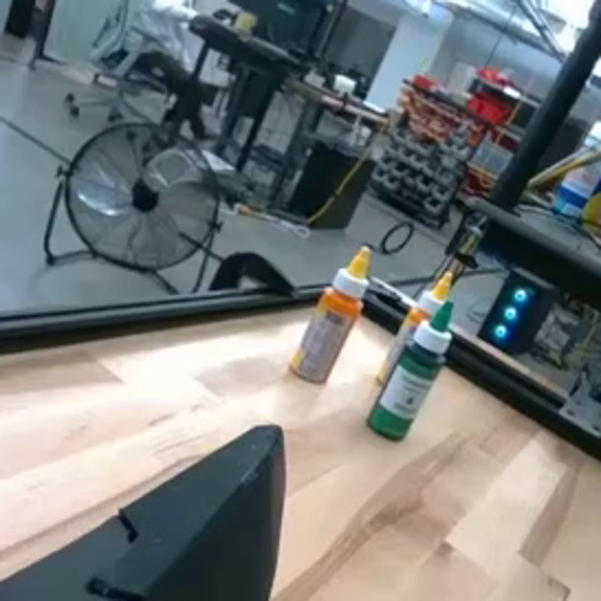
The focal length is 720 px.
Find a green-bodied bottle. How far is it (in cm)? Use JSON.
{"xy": [423, 355], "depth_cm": 56.3}
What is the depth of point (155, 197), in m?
2.767
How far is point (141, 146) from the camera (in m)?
2.722
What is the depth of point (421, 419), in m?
0.675
